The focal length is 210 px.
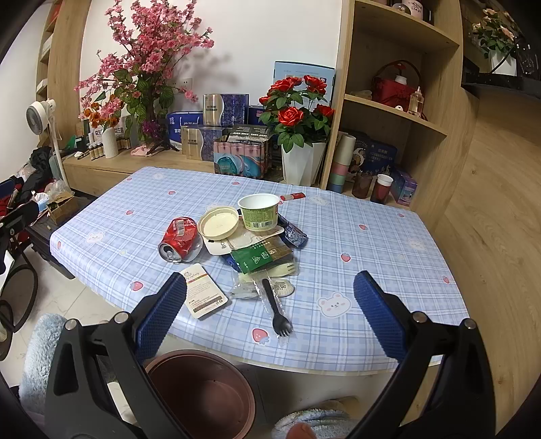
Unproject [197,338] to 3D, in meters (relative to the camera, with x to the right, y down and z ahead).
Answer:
(-0.123, 0.205, 0.290)

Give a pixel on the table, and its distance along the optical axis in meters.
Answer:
[371,236], 0.549 meters

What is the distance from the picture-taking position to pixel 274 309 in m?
0.324

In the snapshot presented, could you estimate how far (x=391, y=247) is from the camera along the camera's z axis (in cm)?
51.5

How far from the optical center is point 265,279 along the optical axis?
35.3 cm

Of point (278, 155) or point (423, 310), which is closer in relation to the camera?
point (423, 310)

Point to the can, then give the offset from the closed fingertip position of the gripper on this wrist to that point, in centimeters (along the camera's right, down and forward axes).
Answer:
[179,238], offset (-19.8, 1.0, 28.9)

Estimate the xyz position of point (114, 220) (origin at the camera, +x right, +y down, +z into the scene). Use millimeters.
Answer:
(-466, 10, 495)

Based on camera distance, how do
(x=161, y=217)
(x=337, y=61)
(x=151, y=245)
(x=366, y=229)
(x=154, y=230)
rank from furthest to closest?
(x=337, y=61) > (x=366, y=229) > (x=161, y=217) > (x=154, y=230) > (x=151, y=245)

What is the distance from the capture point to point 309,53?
0.764 m

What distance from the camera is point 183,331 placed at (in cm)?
29.5

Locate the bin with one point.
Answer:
(202, 394)

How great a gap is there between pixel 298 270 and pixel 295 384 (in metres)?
0.528

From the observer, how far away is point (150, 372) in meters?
0.314

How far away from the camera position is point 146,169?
31.51 inches

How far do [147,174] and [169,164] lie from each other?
189 mm

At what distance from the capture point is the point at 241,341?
29.2cm

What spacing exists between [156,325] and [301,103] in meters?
0.649

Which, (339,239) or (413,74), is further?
(413,74)

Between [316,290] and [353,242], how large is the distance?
7.85 inches
